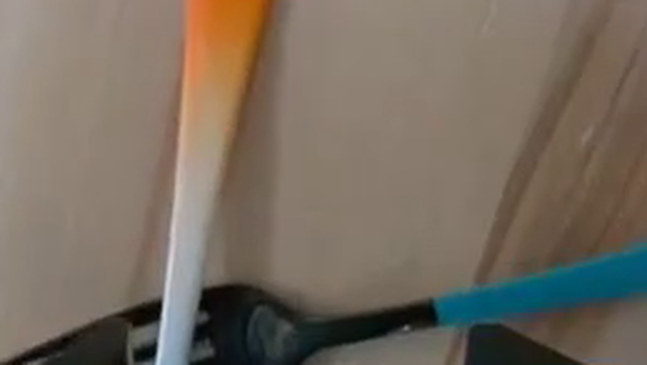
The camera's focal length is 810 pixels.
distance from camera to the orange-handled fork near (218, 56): 5.2 inches.
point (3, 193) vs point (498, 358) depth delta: 1.9 inches.
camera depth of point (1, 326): 5.9 inches.
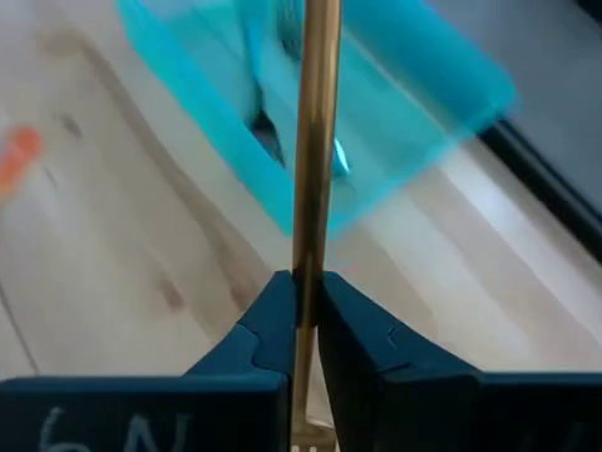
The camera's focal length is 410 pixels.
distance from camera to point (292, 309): 3.2 inches.
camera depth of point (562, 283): 12.0 inches.
